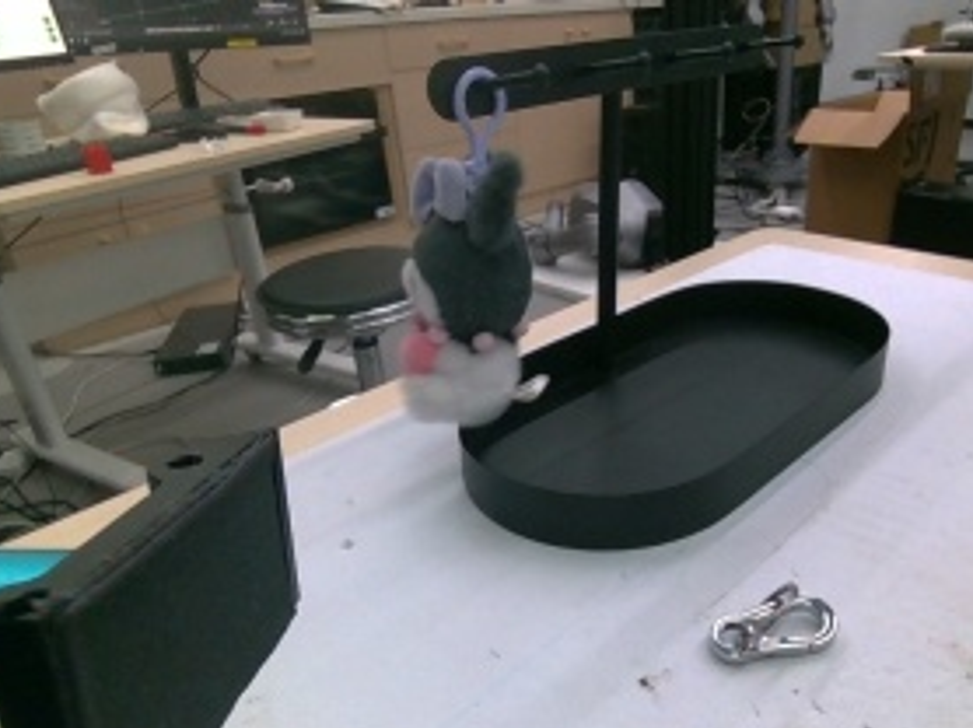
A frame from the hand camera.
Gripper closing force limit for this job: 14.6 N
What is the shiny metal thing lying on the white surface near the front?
It is a silver carabiner clip.

When you look at this picture and think about how far things are from the camera, which would you say is nearer, the small grey plush keychain at (467, 292) or the silver carabiner at (775, 624)?
The silver carabiner, by the look of it.

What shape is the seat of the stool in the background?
Round

need width of the silver carabiner at (775, 624)
It's about 0.9 in across.

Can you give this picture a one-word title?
Hanging

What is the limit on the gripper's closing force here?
14.6 N

